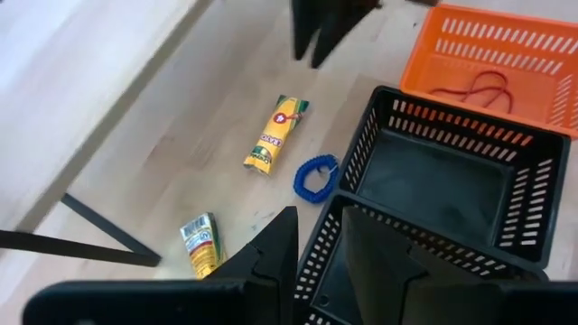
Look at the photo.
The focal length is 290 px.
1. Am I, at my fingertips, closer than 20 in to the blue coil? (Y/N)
Y
